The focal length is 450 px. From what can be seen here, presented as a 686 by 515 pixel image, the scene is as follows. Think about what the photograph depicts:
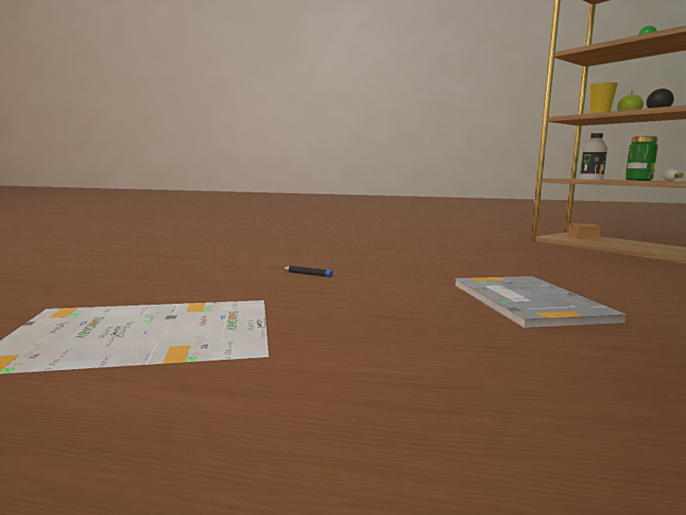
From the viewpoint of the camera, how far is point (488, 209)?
2380 mm

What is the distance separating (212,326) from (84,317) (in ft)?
0.585

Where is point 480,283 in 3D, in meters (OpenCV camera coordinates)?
(0.230, 0.044, 0.754)

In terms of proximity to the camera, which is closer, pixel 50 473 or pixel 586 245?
pixel 50 473

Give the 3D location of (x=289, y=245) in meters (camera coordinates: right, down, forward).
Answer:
(-0.138, -0.030, 1.160)

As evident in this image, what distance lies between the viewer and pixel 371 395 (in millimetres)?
402

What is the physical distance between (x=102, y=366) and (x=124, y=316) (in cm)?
16.0

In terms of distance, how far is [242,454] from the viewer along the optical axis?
316mm

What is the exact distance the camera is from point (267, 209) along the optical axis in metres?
2.168

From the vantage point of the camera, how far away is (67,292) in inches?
27.87

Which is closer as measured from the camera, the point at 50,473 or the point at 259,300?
the point at 50,473

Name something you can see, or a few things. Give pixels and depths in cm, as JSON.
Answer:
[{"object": "marker", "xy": [309, 271], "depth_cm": 84.2}, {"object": "book", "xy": [538, 302], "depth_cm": 65.1}]

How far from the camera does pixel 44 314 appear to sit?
1.972 feet

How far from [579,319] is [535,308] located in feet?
0.180

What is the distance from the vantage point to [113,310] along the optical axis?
2.046 feet

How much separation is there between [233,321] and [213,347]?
8.6 centimetres

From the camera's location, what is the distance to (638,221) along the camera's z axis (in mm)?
1874
